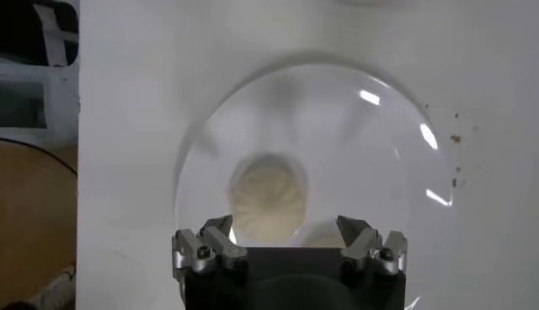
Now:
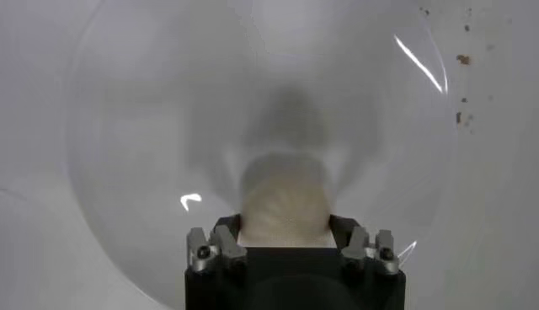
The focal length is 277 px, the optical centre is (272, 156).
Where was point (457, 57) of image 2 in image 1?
[451, 137]
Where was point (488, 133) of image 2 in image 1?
[478, 193]
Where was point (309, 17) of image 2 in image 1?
[342, 119]
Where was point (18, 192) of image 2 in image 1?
[133, 258]
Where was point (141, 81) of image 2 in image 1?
[224, 174]
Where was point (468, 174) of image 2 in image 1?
[466, 225]
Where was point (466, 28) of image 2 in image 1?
[456, 115]
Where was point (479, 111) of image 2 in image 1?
[471, 176]
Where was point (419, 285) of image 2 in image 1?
out of view
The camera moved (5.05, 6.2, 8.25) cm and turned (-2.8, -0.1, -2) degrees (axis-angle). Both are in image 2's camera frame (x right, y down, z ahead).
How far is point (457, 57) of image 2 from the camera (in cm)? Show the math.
Match in image 1: (451, 137)
Lens distortion: small
Corrected for the turn = (451, 137) rotated by (2.8, 0.1, 2) degrees = (453, 130)
Parallax in y = 130 - 57 = 73 px
Pixels from centre = 130 - 156 = -26 px
Depth = (focal length · move down - pixels from centre · move ahead) / parallax = (277 · 6.2 - (-26) · 8.25) / 73 = (1717.4 - (-214.5)) / 73 = 1931.9 / 73 = 26.5 cm
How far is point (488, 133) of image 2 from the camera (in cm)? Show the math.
Match in image 1: (478, 193)
Lens distortion: small
Corrected for the turn = (478, 193) rotated by (2.8, 0.1, 2) degrees = (476, 186)
Parallax in y = 186 - 133 = 53 px
Pixels from centre = 186 - 156 = 30 px
Depth = (focal length · move down - pixels from centre · move ahead) / parallax = (277 · 6.2 - 30 · 8.25) / 53 = (1717.4 - 247.5) / 53 = 1469.9 / 53 = 27.7 cm
